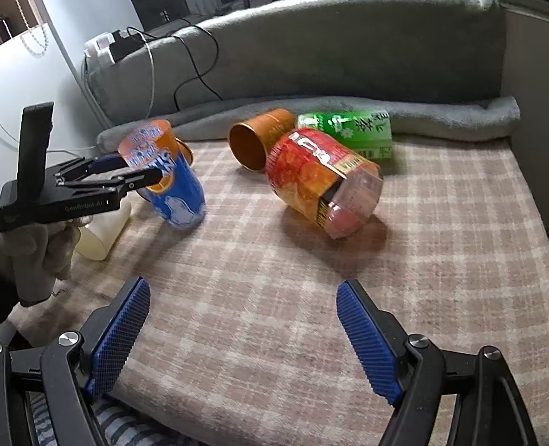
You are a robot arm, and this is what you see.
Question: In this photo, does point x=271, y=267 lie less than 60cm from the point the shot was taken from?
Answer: yes

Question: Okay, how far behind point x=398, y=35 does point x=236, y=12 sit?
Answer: Around 7.0cm, I think.

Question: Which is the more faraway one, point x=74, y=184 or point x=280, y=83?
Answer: It's point x=280, y=83.

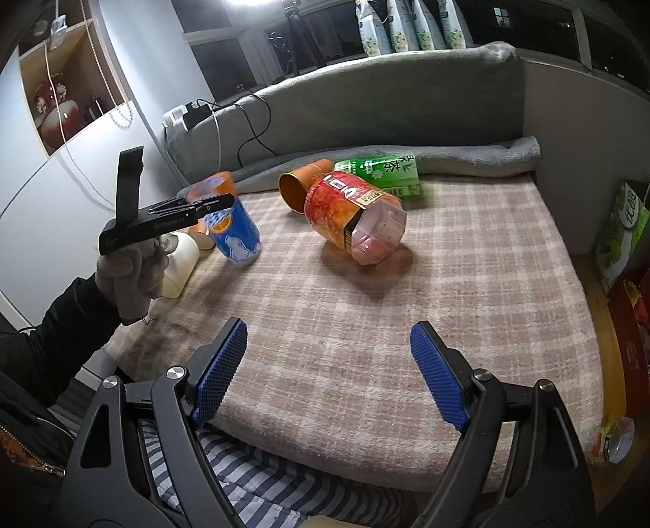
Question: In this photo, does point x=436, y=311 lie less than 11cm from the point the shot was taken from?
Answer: no

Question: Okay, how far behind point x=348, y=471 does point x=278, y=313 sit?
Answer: Around 12.7cm, I think.

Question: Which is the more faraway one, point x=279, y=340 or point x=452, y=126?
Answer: It's point x=452, y=126.

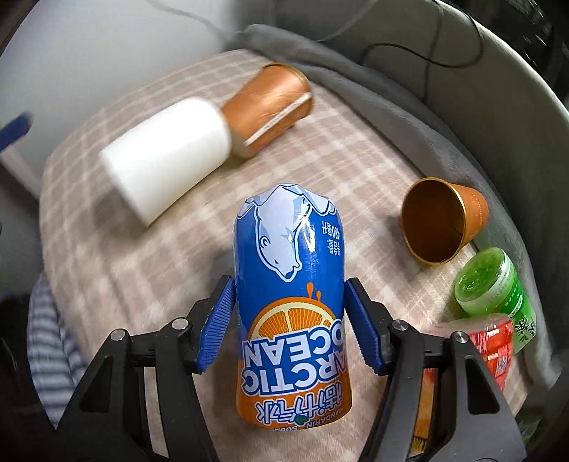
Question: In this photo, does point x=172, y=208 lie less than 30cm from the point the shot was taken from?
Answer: yes

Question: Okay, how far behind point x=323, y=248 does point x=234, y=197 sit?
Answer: Around 8.3cm, I think.

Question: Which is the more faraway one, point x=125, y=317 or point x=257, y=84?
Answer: It's point x=257, y=84.

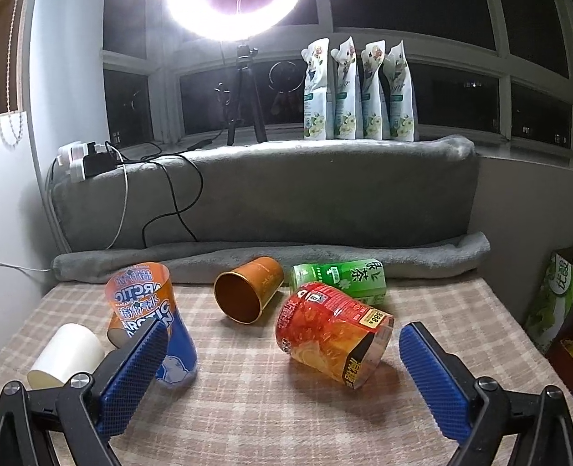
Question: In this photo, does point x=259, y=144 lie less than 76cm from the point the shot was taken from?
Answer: yes

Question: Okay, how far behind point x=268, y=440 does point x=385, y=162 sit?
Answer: Around 20.4cm, I think.

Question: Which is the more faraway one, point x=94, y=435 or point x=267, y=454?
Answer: It's point x=267, y=454.

